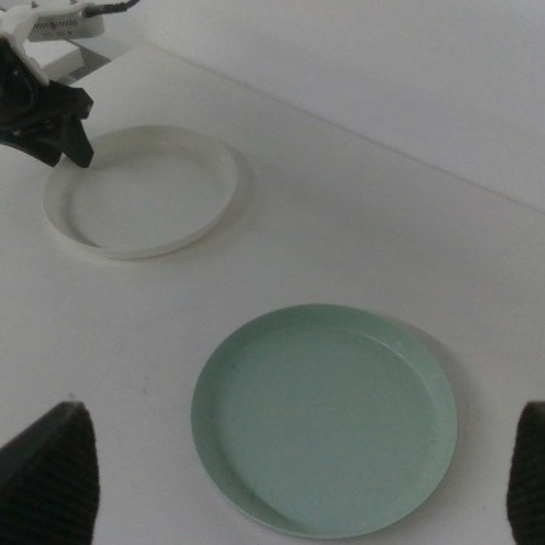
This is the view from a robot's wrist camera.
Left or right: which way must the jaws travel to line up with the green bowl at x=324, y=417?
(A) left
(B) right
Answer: (B) right
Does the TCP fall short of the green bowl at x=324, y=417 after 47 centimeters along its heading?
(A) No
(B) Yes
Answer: (A) No
